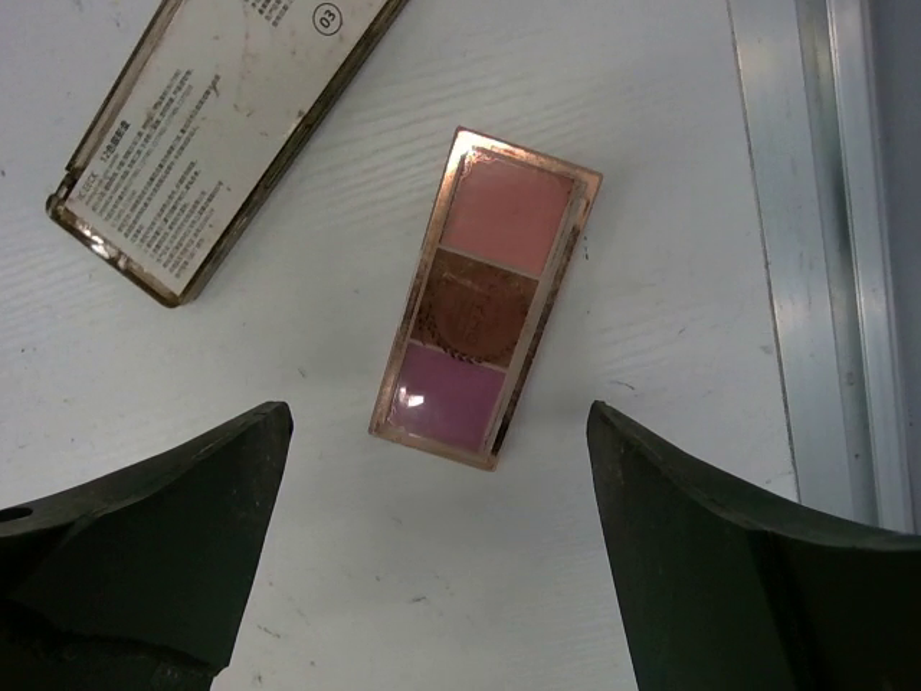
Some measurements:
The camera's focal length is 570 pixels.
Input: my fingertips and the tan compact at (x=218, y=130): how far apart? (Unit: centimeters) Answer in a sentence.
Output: The fingertips are 11 centimetres from the tan compact at (x=218, y=130).
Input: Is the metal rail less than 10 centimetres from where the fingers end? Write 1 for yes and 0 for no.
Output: 0
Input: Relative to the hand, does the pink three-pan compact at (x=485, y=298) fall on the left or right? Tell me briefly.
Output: Looks like right.
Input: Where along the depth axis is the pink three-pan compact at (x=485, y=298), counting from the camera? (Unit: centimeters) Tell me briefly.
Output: Approximately 18 centimetres.
